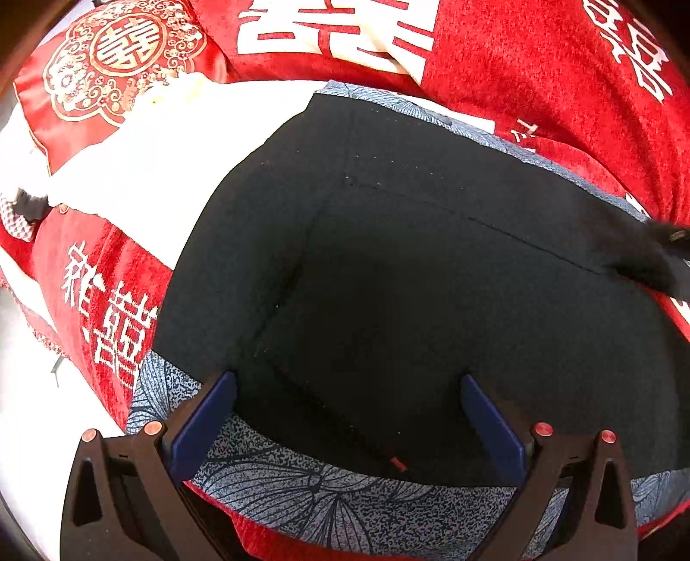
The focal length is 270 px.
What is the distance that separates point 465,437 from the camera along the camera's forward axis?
0.10 meters

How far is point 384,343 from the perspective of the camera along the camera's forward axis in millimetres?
114

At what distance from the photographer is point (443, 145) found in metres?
0.19

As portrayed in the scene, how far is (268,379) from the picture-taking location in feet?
0.34

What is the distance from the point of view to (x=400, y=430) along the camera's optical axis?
98mm

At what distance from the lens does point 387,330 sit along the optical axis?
116 millimetres

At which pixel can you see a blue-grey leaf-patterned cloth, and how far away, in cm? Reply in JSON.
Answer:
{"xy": [310, 488], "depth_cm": 9.0}

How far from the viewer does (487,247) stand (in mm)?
139

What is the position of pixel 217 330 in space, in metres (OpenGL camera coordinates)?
(-0.059, -0.017, -0.112)

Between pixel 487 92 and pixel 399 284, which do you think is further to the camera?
pixel 487 92

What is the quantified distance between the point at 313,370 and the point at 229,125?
0.27m

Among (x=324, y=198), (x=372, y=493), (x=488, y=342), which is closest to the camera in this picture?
(x=372, y=493)

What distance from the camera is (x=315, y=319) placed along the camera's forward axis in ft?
0.38

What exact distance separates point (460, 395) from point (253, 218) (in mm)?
136

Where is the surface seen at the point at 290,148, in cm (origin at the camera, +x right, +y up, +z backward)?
(-4.1, 10.5, -17.0)

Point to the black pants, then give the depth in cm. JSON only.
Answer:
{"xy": [409, 268], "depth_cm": 13.0}

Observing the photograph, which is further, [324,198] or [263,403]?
[324,198]

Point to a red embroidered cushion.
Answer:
[112, 65]

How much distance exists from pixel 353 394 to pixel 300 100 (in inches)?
12.29
